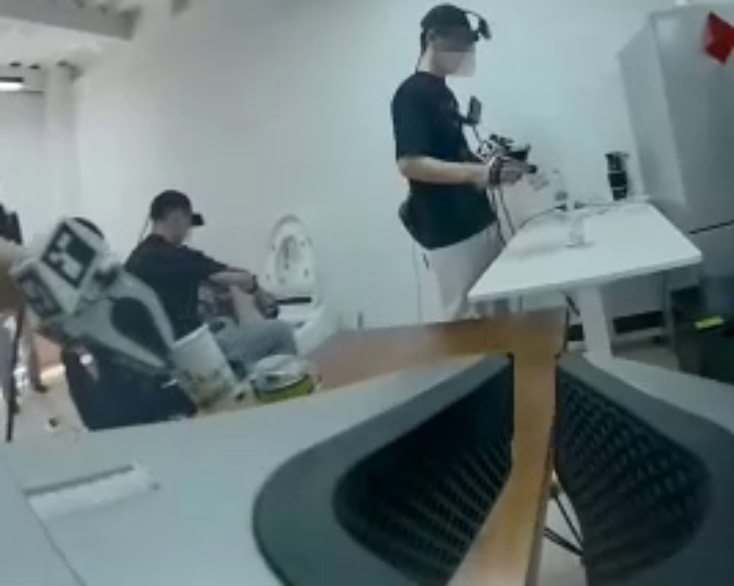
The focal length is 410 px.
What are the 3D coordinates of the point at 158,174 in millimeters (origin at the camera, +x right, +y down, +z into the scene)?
(-1717, -829, 3395)

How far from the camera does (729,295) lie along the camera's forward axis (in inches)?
40.55

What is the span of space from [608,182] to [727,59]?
869 mm

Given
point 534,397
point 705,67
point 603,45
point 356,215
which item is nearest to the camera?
point 534,397

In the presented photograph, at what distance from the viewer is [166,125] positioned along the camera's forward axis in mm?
3234

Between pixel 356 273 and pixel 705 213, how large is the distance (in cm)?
194.8

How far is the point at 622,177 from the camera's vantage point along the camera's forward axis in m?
1.677

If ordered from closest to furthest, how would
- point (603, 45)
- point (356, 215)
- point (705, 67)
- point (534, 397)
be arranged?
1. point (534, 397)
2. point (705, 67)
3. point (603, 45)
4. point (356, 215)

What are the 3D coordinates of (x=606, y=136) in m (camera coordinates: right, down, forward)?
(1.117, -0.713, 1.659)

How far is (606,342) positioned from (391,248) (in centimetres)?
156.3

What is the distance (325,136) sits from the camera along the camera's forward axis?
8.117 ft

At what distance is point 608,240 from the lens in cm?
112.7

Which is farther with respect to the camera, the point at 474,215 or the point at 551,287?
the point at 474,215

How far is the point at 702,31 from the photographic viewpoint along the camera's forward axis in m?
0.902

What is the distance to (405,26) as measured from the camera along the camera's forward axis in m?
2.021

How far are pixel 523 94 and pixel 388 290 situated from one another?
136.0 centimetres

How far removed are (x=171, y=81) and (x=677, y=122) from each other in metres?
3.509

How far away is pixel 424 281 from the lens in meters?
2.418

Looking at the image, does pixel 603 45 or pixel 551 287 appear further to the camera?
pixel 603 45

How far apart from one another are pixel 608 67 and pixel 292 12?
202.2cm

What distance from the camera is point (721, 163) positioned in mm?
1029

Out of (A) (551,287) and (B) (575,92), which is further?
(B) (575,92)

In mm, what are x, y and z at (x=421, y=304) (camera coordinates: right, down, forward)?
(306, 68, 2475)
